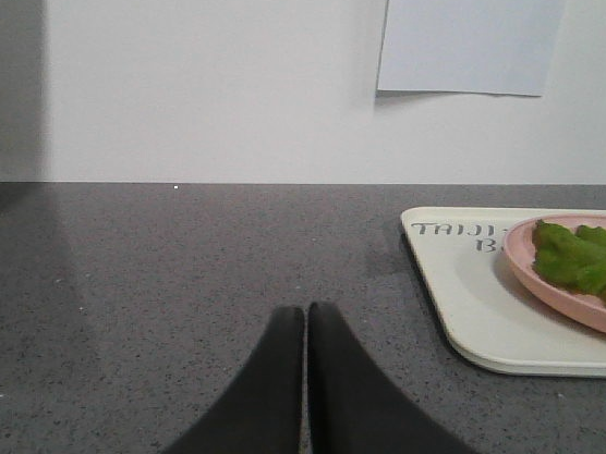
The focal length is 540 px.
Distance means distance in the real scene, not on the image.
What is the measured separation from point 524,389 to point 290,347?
0.257 metres

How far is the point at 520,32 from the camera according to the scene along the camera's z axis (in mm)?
609

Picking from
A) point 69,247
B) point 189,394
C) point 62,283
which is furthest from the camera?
point 69,247

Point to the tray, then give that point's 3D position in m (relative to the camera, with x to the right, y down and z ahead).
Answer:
(483, 315), at (0.125, 0.061, 0.378)

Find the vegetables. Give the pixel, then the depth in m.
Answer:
(603, 266), 0.392 m

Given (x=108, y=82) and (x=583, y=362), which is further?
(x=108, y=82)

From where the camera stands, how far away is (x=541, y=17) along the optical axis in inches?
23.79

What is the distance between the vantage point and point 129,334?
0.347m

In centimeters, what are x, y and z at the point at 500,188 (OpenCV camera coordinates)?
(24.2, -4.7, 66.2)

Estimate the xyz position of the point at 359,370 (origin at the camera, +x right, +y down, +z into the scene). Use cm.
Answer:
(0.9, 2.3, 8.8)

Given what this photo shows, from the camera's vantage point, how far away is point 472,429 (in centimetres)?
27.6

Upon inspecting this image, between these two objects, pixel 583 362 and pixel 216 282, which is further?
pixel 216 282

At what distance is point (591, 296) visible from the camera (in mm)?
391

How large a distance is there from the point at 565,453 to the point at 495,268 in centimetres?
19.8

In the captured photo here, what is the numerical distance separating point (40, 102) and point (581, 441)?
0.615 meters

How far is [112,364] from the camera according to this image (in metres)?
0.318

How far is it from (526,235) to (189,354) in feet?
0.989

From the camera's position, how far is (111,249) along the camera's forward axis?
47.0cm

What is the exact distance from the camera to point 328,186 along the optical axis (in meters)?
0.658
